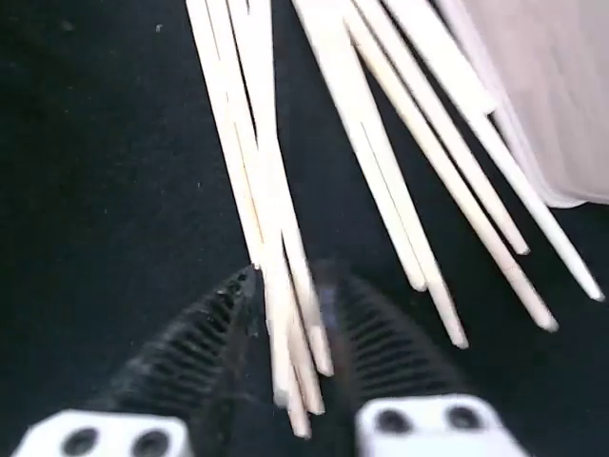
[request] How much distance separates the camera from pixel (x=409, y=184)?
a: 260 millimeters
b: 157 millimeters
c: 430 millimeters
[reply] b: 157 millimeters
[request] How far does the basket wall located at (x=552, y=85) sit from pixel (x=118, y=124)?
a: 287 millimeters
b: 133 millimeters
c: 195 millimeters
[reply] b: 133 millimeters
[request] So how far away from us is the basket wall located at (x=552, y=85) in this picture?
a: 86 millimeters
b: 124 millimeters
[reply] b: 124 millimeters
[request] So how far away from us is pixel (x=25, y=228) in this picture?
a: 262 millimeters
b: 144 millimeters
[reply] b: 144 millimeters
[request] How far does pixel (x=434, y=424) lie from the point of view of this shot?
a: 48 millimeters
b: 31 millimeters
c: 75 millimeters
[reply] c: 75 millimeters
